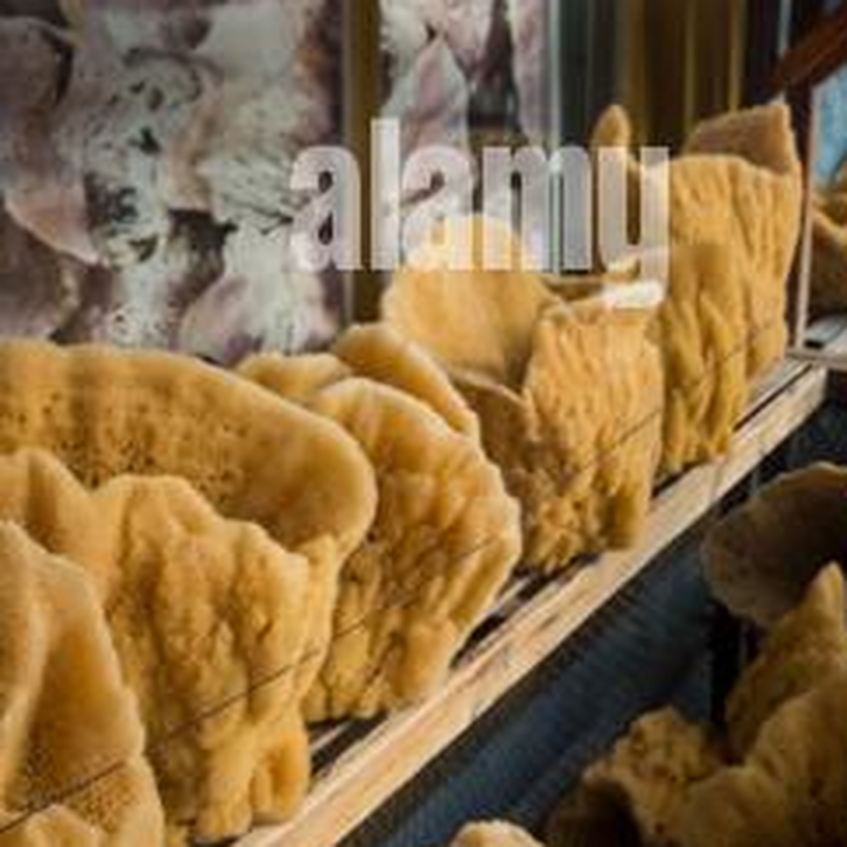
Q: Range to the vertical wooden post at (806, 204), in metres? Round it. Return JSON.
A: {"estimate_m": 2.5}
